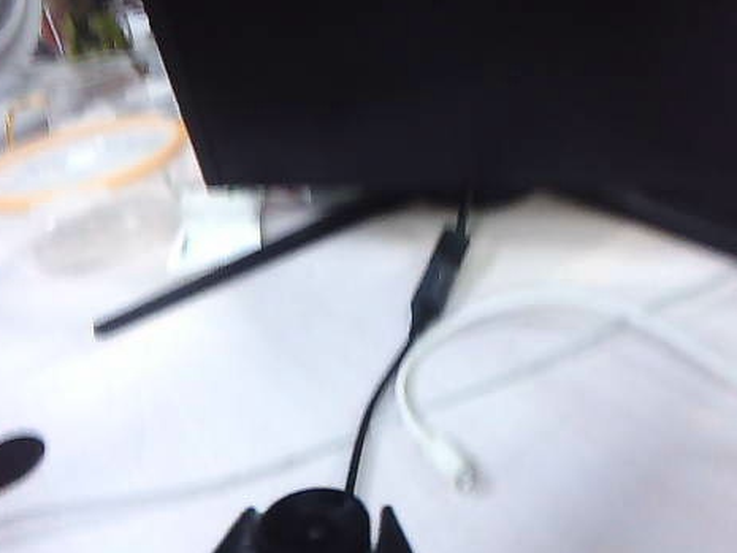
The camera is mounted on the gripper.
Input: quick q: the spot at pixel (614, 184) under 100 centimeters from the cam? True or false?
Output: true
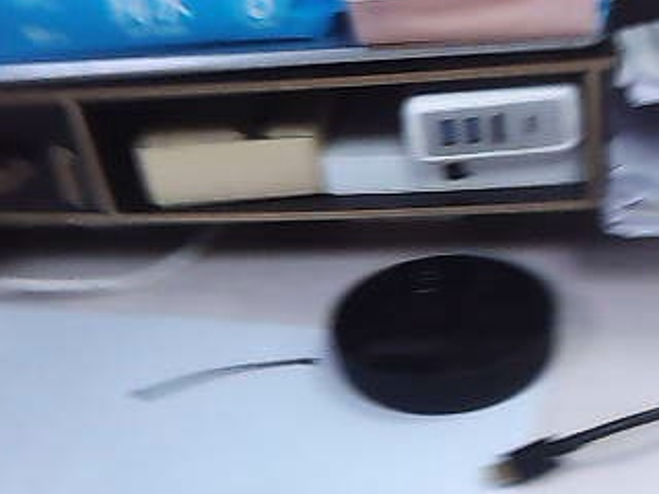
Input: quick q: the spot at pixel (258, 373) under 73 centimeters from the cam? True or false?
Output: true
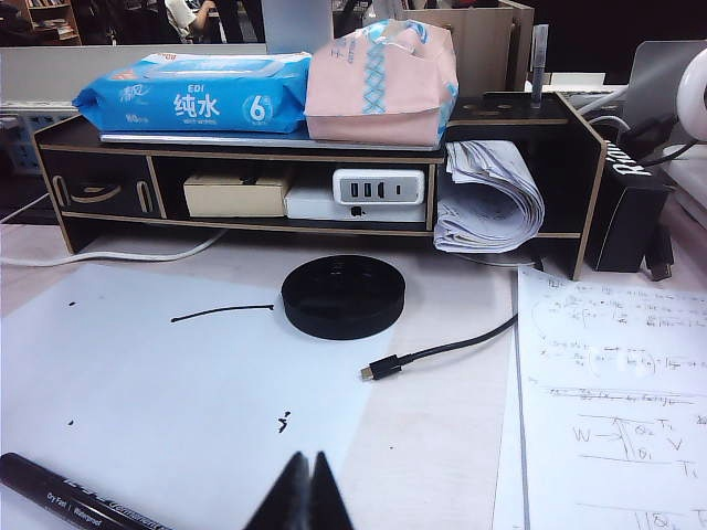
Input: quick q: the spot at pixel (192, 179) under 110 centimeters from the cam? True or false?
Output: true
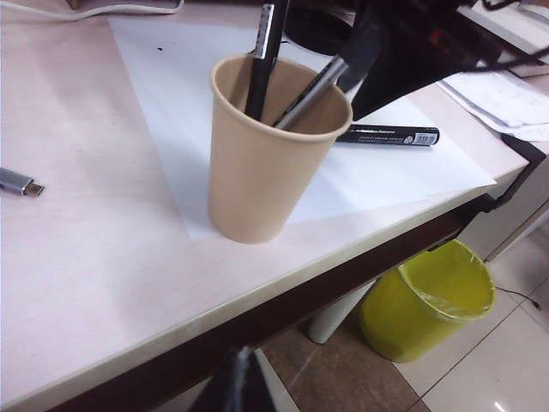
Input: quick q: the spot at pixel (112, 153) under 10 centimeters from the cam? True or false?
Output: false
